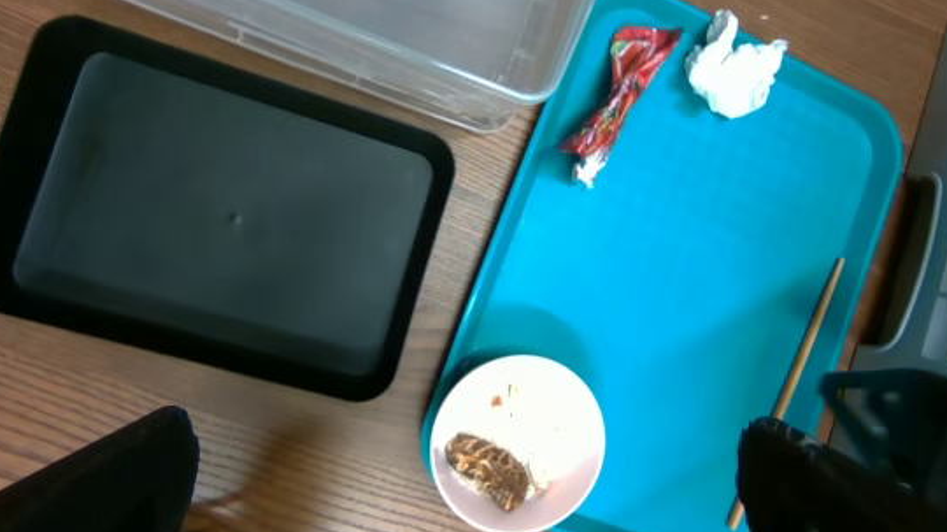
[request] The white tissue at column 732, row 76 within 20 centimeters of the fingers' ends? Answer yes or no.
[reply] no
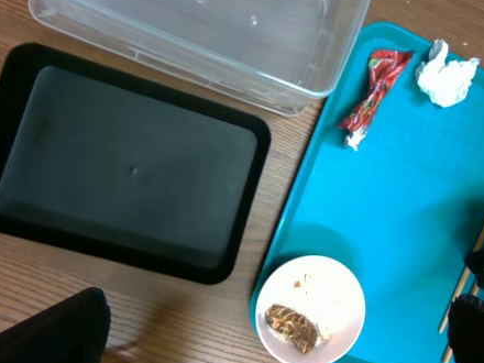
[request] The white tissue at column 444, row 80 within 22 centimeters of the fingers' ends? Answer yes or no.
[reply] no
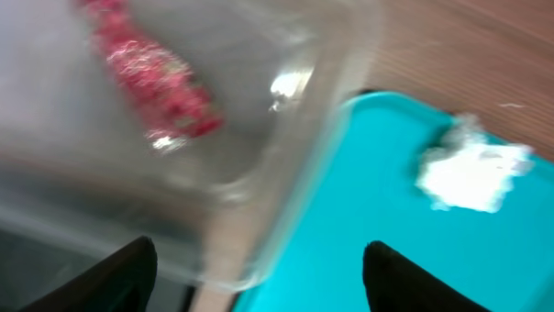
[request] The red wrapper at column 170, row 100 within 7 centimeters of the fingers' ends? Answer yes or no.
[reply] no
